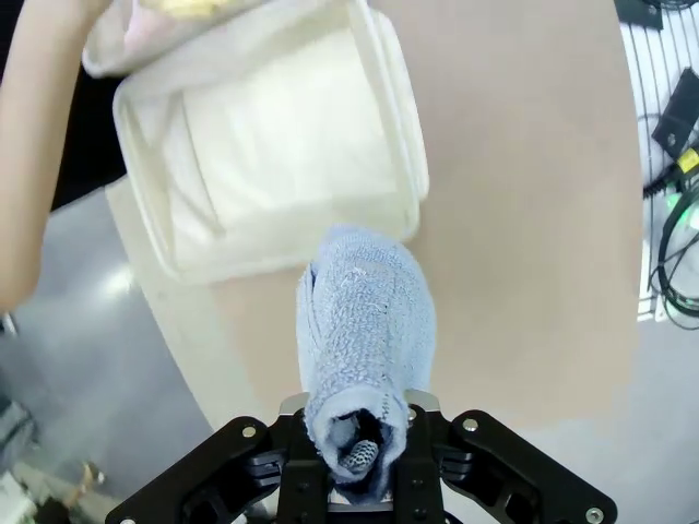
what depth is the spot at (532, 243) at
17.3 in
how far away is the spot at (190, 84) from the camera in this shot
14.1 in
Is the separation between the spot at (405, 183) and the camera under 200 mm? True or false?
false
